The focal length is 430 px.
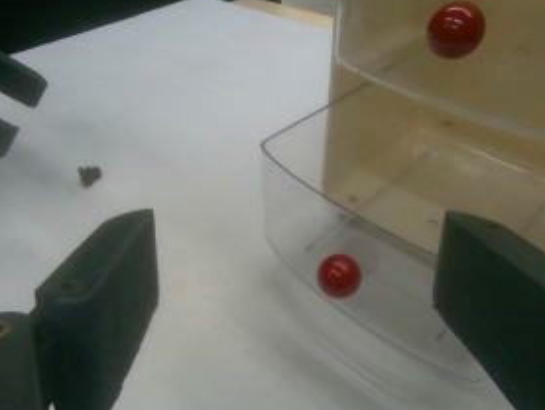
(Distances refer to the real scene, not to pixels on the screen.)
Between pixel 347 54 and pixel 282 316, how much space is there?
0.433 feet

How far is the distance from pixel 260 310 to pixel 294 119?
0.646ft

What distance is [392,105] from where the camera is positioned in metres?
0.275

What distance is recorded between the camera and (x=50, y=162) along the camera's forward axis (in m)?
0.323

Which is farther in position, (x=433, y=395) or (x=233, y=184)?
(x=233, y=184)

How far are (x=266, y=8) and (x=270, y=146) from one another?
21.16 inches

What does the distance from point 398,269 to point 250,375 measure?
8.8cm

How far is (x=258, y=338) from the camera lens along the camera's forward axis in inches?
8.31

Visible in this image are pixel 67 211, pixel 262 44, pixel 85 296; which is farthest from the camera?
pixel 262 44

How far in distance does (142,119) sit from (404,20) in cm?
23.6

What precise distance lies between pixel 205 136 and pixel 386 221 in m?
0.170

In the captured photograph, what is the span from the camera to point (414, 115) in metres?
0.304

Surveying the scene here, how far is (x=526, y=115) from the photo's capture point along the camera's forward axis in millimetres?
162

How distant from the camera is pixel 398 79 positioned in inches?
7.22

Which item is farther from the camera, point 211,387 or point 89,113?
point 89,113

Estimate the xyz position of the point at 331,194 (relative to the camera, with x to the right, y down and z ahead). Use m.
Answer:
(0.036, -0.007, 0.263)

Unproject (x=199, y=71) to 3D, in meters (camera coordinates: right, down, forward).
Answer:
(-0.076, -0.139, 0.444)

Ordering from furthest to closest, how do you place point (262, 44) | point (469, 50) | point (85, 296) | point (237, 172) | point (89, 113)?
1. point (262, 44)
2. point (89, 113)
3. point (237, 172)
4. point (469, 50)
5. point (85, 296)

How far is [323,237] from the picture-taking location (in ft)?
0.584

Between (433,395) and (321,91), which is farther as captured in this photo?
(321,91)

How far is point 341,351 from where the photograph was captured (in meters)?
0.206

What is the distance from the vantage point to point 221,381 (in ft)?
0.638

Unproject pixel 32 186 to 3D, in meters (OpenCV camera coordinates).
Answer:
(-0.173, -0.013, 0.301)
